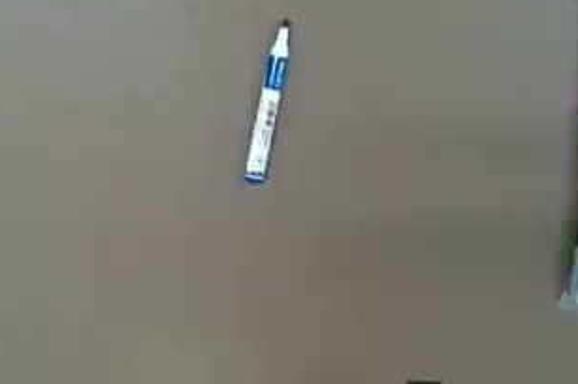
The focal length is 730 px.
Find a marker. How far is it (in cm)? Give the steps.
Position in the image: (277, 59)
Edge pixels: (253, 183), (286, 19)
Apparent size = sqrt((286 - 253)^2 + (183 - 19)^2) = 167 px
Actual size ≈ 13.8 cm
Depth = focal length * actual size / apparent size = 730 * 13.8 / 167 = 60.3 cm
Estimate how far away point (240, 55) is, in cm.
60.7
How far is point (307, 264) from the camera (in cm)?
62.9
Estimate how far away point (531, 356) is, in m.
0.631
